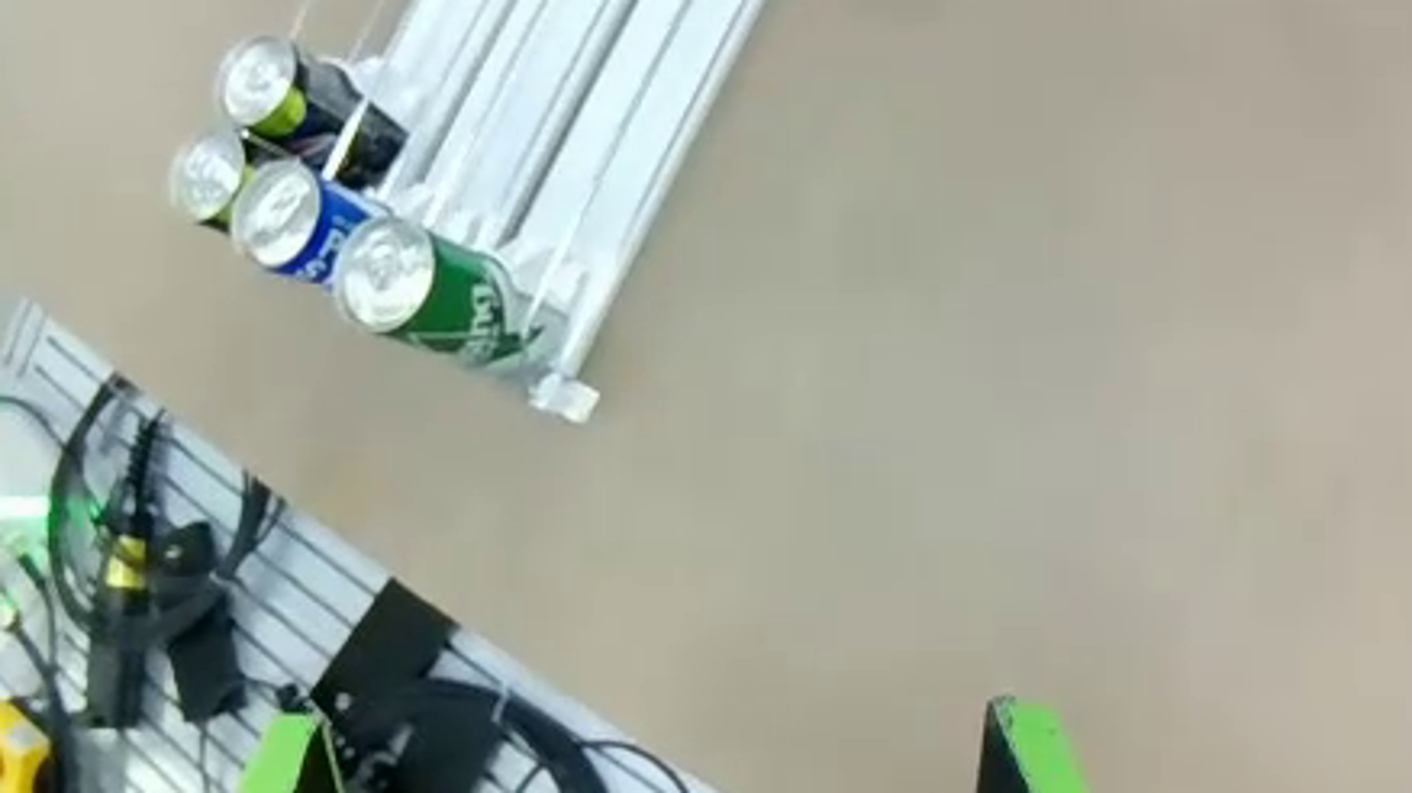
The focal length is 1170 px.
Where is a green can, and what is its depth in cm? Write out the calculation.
Pixel: (407, 285)
Edge pixels: (421, 346), (458, 246)
Size in pixels = √((458 - 421)² + (346 - 246)²) = 107 px
Actual size ≈ 4.6 cm
Distance = focal length × actual size / size in pixels = 1170 × 4.6 / 107 = 50.3 cm
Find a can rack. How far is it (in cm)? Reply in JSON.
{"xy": [559, 59], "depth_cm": 63.4}
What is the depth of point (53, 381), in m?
0.941
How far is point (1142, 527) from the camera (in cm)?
49.4
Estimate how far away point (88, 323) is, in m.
0.748
